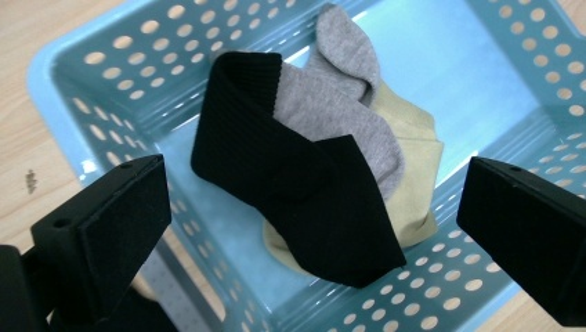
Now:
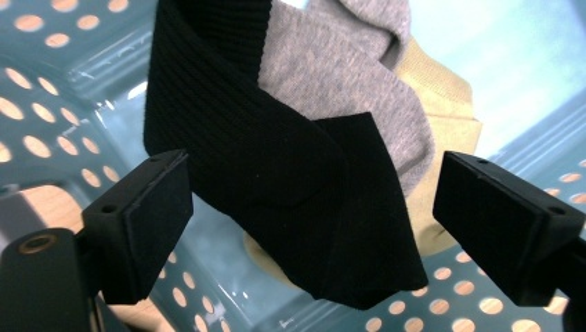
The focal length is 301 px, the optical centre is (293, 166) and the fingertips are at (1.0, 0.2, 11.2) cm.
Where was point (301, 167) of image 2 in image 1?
[305, 172]
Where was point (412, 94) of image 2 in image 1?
[384, 123]
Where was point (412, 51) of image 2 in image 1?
[385, 93]
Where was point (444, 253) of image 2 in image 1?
[421, 245]
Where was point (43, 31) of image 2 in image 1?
[131, 89]
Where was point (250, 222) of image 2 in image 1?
[270, 211]
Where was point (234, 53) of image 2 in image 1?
[257, 98]
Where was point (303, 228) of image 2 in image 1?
[308, 218]
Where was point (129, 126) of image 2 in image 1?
[178, 153]
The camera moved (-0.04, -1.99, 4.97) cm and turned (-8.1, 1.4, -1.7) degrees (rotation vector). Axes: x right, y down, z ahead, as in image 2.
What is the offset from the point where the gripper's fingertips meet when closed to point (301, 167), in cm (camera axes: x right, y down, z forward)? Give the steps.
In image 1: (305, 172)
Lens distortion: small
Without the rotation = (305, 172) rotated by (8.1, -1.4, 1.7) degrees = (298, 130)
Disparity in y = 130 - 167 = -37 px
Pixels from centre = 130 - 166 = -36 px
Depth = (focal length * move down - pixels from centre * move ahead) / disparity = (301 * (-1.99) - (-36) * 4.97) / (-37) = (-598.99 - (-178.92)) / (-37) = -420.07 / (-37) = 11.4 cm
Right of the camera = (x - centre x) * depth / focal length = (301 - 293) * 11.4 / 301 = 0.3 cm
Down from the camera = (y - centre y) * depth / focal length = (167 - 166) * 11.4 / 301 = 0.0 cm
Offset = (right, down, depth) - fingertips = (0.3, 0.0, 11.4) - (1.0, 0.2, 11.2) = (-0.7, -0.2, 0.2) cm
Is that point where the fingertips would close? yes
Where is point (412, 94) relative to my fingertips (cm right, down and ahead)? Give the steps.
In image 1: (384, 123)
Lens distortion: small
Without the rotation = (384, 123) rotated by (8.1, -1.4, 1.7) degrees = (381, 82)
Disparity in x = 381 - 412 = -31 px
Pixels from centre = 381 - 293 = 88 px
Depth = (focal length * move right - pixels from centre * move ahead) / disparity = (301 * (-0.04) - 88 * 4.97) / (-31) = (-12.04 - 437.36) / (-31) = -449.4 / (-31) = 14.5 cm
Right of the camera = (x - centre x) * depth / focal length = (412 - 293) * 14.5 / 301 = 5.7 cm
Down from the camera = (y - centre y) * depth / focal length = (94 - 166) * 14.5 / 301 = -3.5 cm
Offset = (right, down, depth) - fingertips = (5.7, -3.5, 14.5) - (1.0, 0.2, 11.2) = (4.7, -3.7, 3.3) cm
Is that point where the fingertips would close? no
